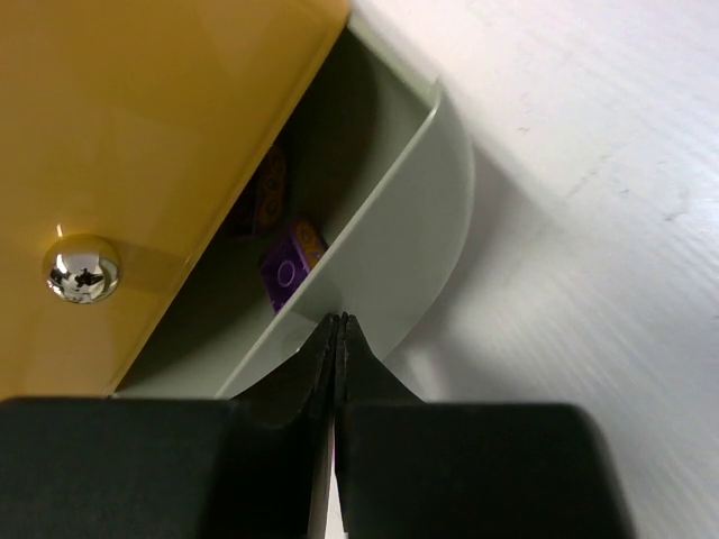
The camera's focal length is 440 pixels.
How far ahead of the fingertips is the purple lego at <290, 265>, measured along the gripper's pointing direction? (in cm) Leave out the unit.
6.2
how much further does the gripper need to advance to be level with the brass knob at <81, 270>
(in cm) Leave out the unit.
0.7
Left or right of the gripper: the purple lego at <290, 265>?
left
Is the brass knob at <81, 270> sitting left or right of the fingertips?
left
